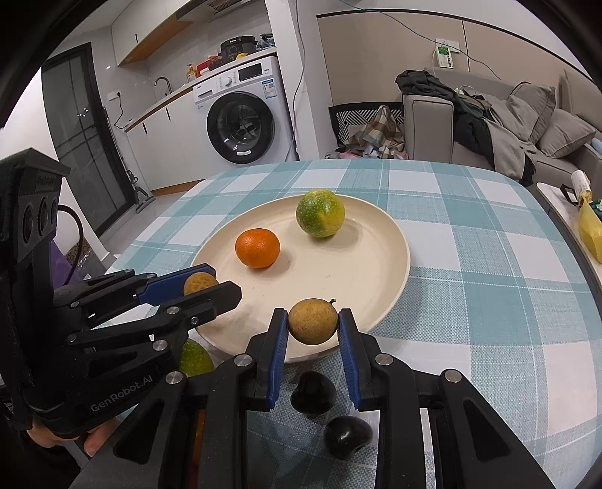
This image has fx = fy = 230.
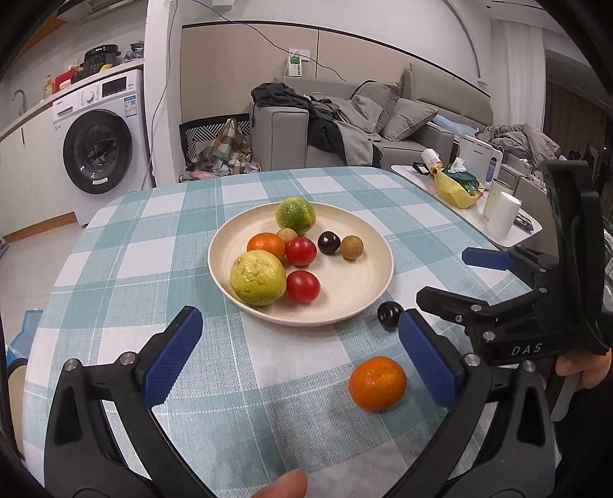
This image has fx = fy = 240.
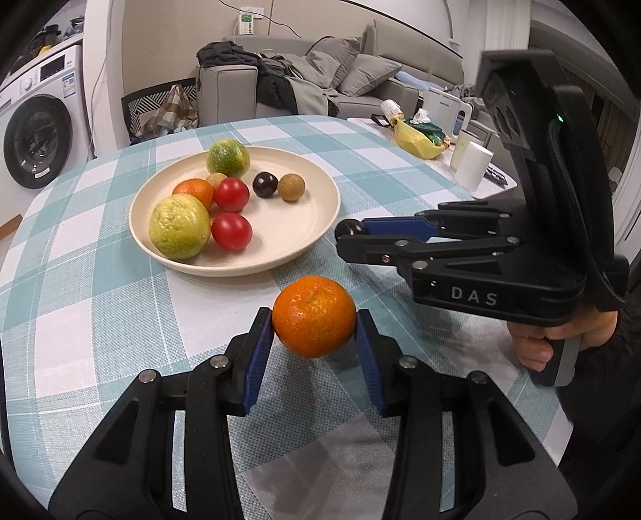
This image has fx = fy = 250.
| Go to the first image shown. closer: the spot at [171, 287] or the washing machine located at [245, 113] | spot at [171, 287] |
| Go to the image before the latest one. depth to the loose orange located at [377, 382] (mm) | 136 |
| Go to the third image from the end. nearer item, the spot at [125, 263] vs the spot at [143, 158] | spot at [125, 263] |
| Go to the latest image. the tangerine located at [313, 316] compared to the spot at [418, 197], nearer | tangerine located at [313, 316] |
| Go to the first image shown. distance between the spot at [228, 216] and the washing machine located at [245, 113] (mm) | 1392 |
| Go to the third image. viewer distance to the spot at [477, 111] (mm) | 1104 |
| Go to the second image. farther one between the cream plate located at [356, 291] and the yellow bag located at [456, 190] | yellow bag |
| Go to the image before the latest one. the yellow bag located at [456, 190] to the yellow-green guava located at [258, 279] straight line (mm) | 741 |
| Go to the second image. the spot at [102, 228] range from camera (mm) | 322 |
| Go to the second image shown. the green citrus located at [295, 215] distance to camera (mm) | 302 |
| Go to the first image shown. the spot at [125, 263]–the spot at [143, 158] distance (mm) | 2246 |
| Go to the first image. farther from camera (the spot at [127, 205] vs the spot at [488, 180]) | spot at [127, 205] |
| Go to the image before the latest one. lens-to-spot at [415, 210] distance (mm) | 427 |
